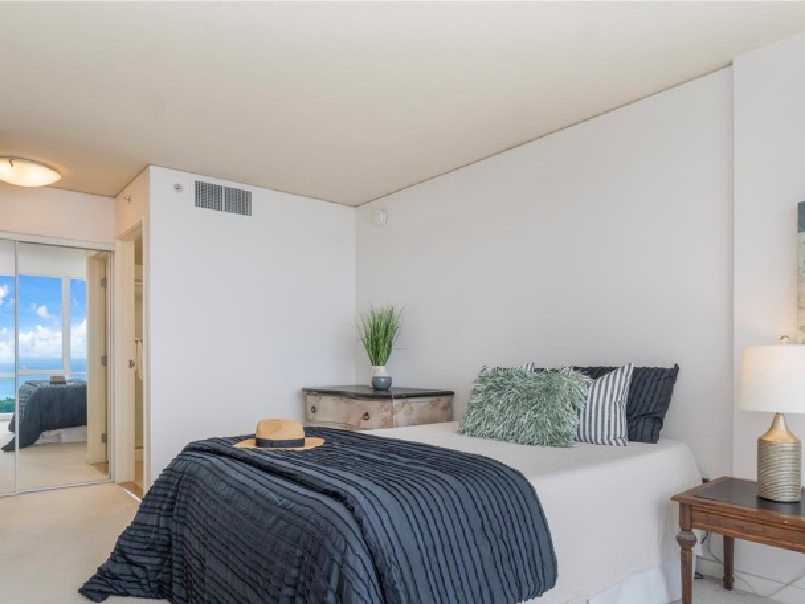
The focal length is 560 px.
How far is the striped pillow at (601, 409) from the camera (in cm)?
274.6
